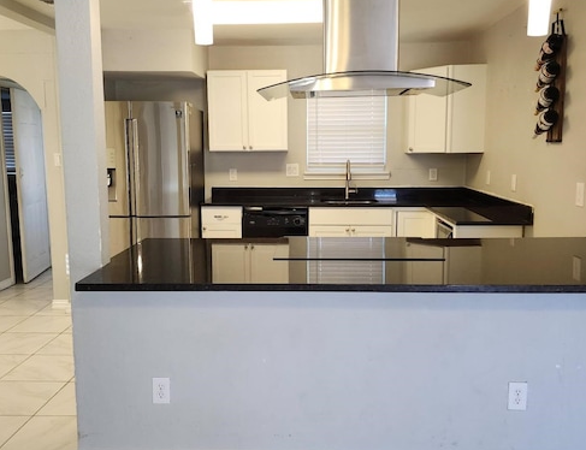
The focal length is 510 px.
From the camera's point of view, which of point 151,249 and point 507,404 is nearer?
point 507,404

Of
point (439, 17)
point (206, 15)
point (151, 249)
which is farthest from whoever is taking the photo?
point (439, 17)

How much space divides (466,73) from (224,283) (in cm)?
323

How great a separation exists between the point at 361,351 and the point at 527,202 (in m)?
2.04

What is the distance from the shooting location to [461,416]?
2132 millimetres

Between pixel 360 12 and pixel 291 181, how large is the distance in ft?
9.41

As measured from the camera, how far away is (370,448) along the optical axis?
2172 millimetres

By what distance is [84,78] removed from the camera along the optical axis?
1.99m

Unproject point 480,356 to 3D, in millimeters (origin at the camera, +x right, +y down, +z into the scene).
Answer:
(752, 528, 2090)

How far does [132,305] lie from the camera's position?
2078 millimetres

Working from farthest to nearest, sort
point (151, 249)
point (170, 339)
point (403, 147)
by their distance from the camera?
1. point (403, 147)
2. point (151, 249)
3. point (170, 339)

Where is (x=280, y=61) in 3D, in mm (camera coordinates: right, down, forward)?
(-118, -1572, 4874)

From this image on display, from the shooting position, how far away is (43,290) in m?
5.09

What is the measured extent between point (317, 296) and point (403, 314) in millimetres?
355

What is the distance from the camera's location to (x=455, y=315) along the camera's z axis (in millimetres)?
2070

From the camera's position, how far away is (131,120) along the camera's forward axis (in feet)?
13.3

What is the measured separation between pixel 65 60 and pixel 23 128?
380cm

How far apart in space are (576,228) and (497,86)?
1563 millimetres

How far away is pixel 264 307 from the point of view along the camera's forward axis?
208cm

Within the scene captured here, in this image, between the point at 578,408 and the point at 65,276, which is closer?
the point at 578,408

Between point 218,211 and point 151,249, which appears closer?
point 151,249

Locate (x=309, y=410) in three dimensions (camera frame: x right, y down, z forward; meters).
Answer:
(0.07, 0.77, 2.15)

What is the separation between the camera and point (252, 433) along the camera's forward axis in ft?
7.11
